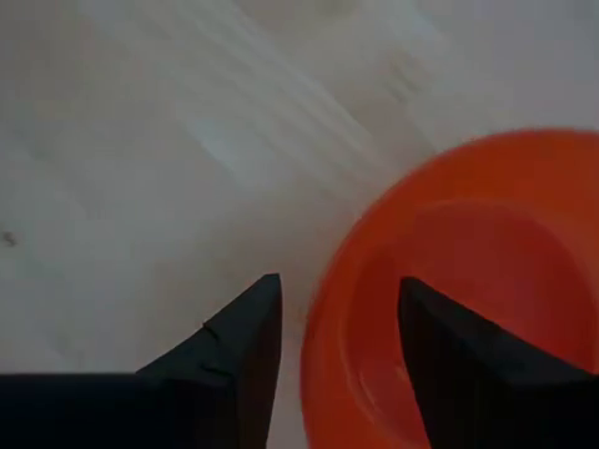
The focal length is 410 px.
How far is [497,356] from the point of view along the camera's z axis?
2.48 inches

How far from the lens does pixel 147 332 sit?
0.468 feet

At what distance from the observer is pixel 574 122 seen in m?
0.147

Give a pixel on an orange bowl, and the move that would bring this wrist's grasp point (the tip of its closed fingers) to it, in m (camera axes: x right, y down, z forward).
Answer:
(494, 275), offset (0.059, -0.001, 0.034)

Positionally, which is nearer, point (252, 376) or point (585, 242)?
point (252, 376)

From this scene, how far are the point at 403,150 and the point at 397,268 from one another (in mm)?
43

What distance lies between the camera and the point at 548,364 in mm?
61

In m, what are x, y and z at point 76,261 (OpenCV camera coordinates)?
(-0.080, 0.013, 0.143)

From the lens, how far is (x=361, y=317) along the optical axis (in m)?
0.141

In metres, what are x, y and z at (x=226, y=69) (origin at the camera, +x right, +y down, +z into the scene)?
(-0.026, -0.056, 0.146)

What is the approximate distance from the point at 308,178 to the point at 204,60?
5.7cm

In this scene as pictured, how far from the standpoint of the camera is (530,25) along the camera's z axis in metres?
0.148

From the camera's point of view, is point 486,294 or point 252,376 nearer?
point 252,376

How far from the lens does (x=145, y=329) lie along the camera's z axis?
143 millimetres

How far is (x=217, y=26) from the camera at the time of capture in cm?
14.6

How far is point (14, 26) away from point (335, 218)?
13.6 centimetres

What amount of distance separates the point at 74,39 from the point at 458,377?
0.163 m
